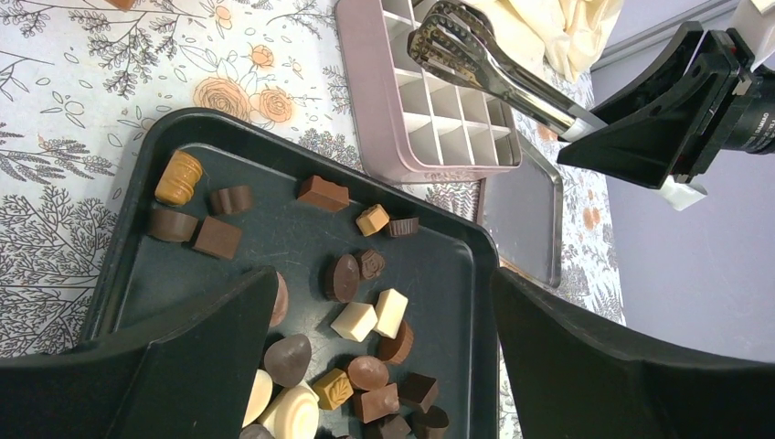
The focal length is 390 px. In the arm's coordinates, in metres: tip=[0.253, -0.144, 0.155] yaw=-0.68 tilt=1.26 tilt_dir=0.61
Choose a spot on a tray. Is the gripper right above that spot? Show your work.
Tray: at (157, 273)
Spot straight below the gripper: (237, 298)
Gap right in the picture ~ -0.049 m
Gap up in the picture ~ 0.011 m
Picture right, in the arm's axes = (cos(yaw), sin(yaw)) = (cos(-0.68), sin(-0.68)) = (0.778, -0.629)
Picture up, in the arm's axes = (-sin(yaw), cos(yaw)) = (0.629, 0.778)
Move = gap right * picture right + gap up * picture up = -0.049 * (0.778, -0.629) + 0.011 * (0.629, 0.778) = (-0.031, 0.039) m
Target = tip + move = (0.253, -0.144) + (-0.031, 0.039) = (0.222, -0.105) m
Length of the move = sqrt((-0.031)**2 + 0.039**2) = 0.050 m
Lined up (within 0.02 m)? 0.050 >= 0.02, so no
